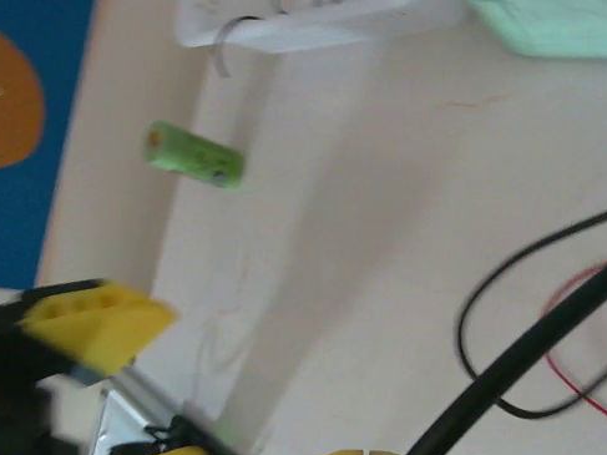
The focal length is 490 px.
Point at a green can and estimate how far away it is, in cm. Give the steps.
Location: (176, 150)
Opposite edges: (146, 139), (242, 171)
Apparent span = √((242 − 146)² + (171 − 139)²) = 101 px
Actual span ≈ 11.2 cm
Depth = focal length × actual span ÷ apparent span = 490 × 11.2 ÷ 101 = 54.3 cm
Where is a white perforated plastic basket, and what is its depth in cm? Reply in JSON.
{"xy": [339, 21], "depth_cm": 38.9}
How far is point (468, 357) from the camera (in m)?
0.396
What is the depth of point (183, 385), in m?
0.646
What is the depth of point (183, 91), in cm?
73.9
